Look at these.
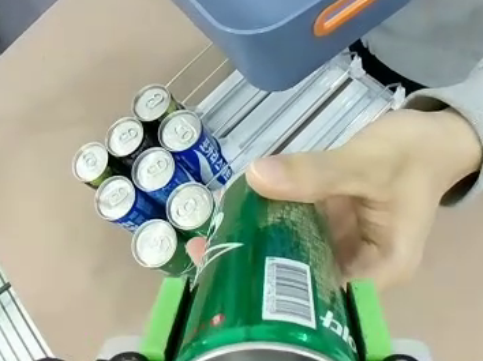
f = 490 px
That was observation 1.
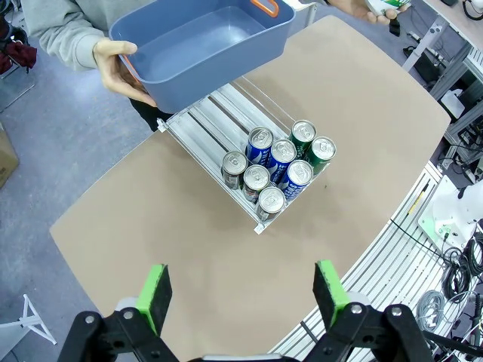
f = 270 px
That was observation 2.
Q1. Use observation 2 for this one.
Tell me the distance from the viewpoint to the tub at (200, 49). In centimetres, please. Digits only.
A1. 47.9

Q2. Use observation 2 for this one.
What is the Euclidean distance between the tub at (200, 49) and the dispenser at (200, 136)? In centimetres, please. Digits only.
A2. 24.6

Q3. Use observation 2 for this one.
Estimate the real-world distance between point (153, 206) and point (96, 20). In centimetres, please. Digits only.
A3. 46.7

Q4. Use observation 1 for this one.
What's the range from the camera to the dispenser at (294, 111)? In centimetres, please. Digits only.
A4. 67.0

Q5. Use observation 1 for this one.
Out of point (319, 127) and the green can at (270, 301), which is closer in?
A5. green can at (270, 301)

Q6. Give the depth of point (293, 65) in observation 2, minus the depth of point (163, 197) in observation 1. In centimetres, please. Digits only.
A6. 22.3

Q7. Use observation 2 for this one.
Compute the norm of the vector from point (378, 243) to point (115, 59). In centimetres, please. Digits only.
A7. 83.7

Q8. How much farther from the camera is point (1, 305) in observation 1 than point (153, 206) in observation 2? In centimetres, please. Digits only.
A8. 21.3

